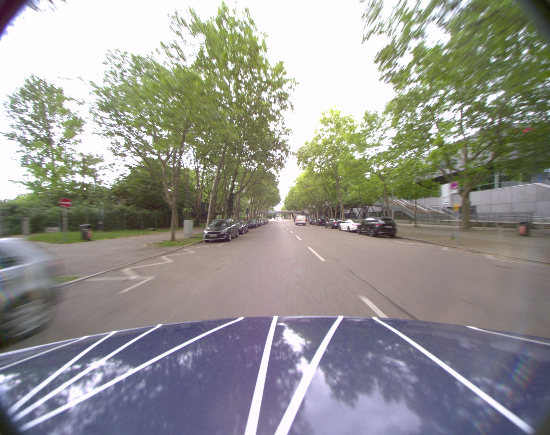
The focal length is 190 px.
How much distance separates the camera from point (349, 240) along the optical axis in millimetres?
12513

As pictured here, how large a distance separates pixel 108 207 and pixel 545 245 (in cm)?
3152

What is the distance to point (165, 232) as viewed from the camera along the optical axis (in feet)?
70.5

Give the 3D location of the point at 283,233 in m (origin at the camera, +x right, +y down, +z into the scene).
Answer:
(0.72, 1.27, 18.05)

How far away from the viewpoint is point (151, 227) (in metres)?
23.7

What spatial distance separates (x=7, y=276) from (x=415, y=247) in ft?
43.9

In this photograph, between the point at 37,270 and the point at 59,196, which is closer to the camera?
the point at 37,270

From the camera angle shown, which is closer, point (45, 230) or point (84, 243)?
point (84, 243)

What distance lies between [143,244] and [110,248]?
199 centimetres

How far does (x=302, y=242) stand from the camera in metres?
11.7

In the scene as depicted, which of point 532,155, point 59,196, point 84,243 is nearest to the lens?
point 84,243

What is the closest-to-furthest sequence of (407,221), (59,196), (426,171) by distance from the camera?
(59,196) < (426,171) < (407,221)

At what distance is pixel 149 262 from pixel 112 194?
61.8ft

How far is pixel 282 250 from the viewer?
9.20 m

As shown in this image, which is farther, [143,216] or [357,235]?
[143,216]

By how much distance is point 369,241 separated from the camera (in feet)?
40.5

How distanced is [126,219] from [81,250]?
11190mm

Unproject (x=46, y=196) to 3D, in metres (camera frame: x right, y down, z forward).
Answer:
(-22.22, -2.23, 18.69)

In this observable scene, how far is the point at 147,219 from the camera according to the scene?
23.3 meters

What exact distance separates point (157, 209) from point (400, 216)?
155 ft

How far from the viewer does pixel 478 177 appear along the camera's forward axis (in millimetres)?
20465

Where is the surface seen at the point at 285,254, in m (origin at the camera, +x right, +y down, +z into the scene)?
(0.41, 1.53, 8.55)

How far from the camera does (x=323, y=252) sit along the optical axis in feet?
28.0
